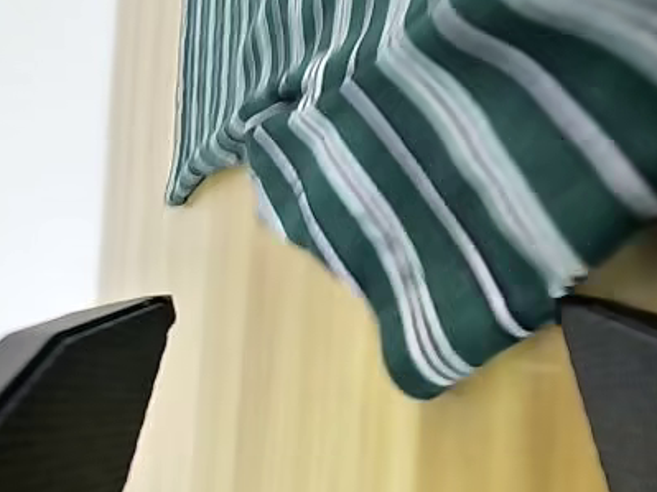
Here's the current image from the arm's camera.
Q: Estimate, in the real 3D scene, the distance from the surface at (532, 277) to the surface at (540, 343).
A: Close to 0.7 in.
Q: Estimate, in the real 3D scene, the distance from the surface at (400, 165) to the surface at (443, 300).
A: Close to 1.6 in.
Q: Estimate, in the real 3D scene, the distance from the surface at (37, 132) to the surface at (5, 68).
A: Close to 3.0 in.
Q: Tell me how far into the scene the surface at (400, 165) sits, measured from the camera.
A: Depth: 5.5 in.
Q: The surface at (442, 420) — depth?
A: Estimated at 5.3 in.
